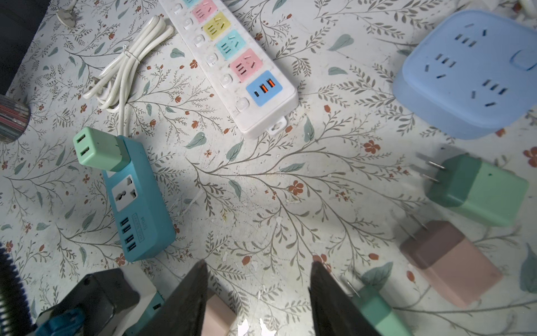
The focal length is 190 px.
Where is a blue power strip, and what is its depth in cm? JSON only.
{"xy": [146, 230], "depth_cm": 22.0}
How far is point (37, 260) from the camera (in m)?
0.295
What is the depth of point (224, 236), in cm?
22.3
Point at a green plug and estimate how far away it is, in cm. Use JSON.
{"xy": [101, 151], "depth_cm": 21.8}
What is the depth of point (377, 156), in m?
0.199
